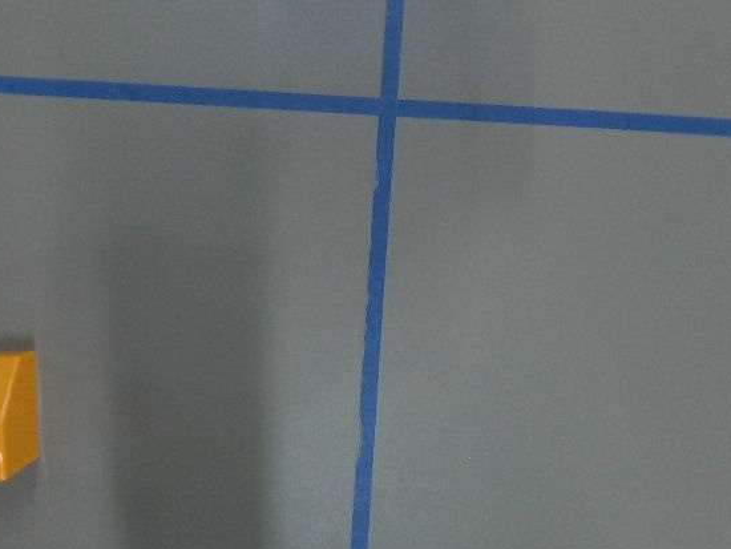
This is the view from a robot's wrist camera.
[request] From the camera, how far is pixel [550, 269] in millimeters? No need to be exact. Answer in a sentence.
[reply] The camera is 361 mm from pixel [550, 269].
[request] Determine the distance from pixel [261, 231] to pixel [324, 237]. Answer in millimeters. No need to be exact. Tell me briefly.
[reply] Roughly 37 mm.
[request] Would you say pixel [564, 251] lies more than 200 mm from where the camera is?
[reply] Yes
[request] Estimate how far from the lens pixel [261, 231] is. Answer in millimeters. No need to be exact. Answer in a sentence.
[reply] Pixel [261, 231] sits about 353 mm away.
